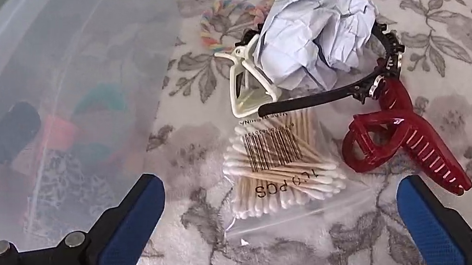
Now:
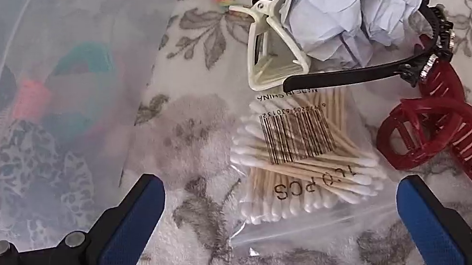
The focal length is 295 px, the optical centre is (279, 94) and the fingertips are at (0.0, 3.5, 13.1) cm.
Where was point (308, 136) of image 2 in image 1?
[280, 149]
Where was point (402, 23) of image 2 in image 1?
[355, 52]
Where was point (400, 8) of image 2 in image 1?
[350, 40]
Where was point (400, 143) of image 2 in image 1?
[359, 151]
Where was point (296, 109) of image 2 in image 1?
[270, 130]
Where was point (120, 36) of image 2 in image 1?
[127, 78]
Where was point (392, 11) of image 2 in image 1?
[344, 44]
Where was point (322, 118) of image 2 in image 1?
[292, 135]
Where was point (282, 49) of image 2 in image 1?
[258, 84]
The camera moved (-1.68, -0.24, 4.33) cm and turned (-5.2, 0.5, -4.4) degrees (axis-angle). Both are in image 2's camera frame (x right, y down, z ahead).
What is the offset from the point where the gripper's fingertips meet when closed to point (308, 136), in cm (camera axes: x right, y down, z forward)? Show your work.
Same point in image 1: (280, 149)
Lens distortion: small
Without the rotation = (280, 149) rotated by (5.2, -0.5, 4.4) degrees = (274, 122)
Disparity in x = 274 - 308 = -34 px
Pixels from centre = 274 - 279 = -5 px
Depth = (focal length * move right - pixels from centre * move ahead) / disparity = (295 * (-1.68) - (-5) * 4.33) / (-34) = (-495.6 - (-21.65)) / (-34) = -473.95 / (-34) = 13.9 cm
Right of the camera = (x - centre x) * depth / focal length = (308 - 279) * 13.9 / 295 = 1.4 cm
Down from the camera = (y - centre y) * depth / focal length = (136 - 94) * 13.9 / 295 = 2.0 cm
Offset = (right, down, depth) - fingertips = (1.4, 2.0, 13.9) - (0.0, 3.5, 13.1) = (1.4, -1.5, 0.8) cm
Between the fingers? maybe
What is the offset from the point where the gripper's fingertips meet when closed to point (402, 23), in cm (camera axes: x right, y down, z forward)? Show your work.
Same point in image 1: (355, 52)
Lens distortion: too large to triangulate
Estimated depth ~ 16.2 cm
Right of the camera ~ 7.4 cm
Down from the camera ~ -4.3 cm
Offset = (right, down, depth) - fingertips = (7.4, -4.3, 16.2) - (0.0, 3.5, 13.1) = (7.4, -7.8, 3.1) cm
Between the fingers? no
